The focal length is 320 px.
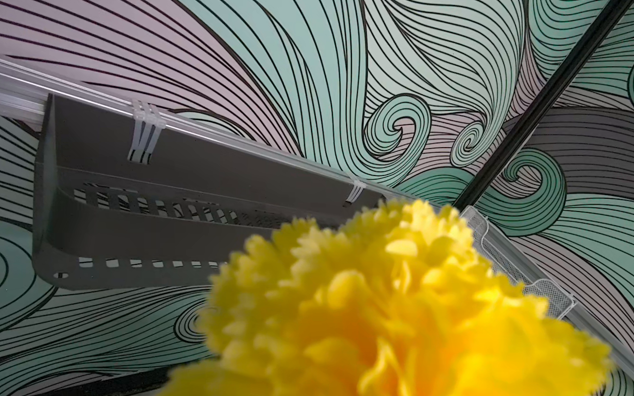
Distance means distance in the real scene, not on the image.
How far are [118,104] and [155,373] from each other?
0.437m

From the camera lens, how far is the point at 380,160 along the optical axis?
0.531 metres

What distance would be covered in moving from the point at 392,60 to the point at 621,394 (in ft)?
2.214

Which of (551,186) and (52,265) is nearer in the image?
(52,265)

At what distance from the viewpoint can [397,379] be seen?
2.39 inches

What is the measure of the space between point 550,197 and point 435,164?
0.872ft

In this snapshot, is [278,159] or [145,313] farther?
[145,313]

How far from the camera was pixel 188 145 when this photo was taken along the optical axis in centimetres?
33.2

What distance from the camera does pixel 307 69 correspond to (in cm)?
38.4

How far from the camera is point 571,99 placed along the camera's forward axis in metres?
0.606

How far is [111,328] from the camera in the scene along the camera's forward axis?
0.477 m

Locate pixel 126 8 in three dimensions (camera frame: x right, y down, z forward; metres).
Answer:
(-0.147, -0.140, 0.289)

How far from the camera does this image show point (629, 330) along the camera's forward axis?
1.589ft

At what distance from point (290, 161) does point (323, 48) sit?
0.129 meters

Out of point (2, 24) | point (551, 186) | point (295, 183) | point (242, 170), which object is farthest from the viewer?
point (551, 186)

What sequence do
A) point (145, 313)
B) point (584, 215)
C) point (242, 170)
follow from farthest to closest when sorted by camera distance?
point (584, 215) > point (145, 313) > point (242, 170)

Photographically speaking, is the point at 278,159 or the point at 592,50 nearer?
the point at 278,159

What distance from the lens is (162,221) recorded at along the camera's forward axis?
0.722 ft

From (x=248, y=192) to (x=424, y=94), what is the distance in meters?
0.302

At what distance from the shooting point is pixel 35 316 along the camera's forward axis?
1.362 feet

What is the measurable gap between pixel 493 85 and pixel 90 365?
765 mm

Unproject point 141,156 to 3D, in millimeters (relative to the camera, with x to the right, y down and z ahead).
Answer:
(-154, -34, 319)

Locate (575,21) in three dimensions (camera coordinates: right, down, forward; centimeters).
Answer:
(48.0, -30.9, 54.5)
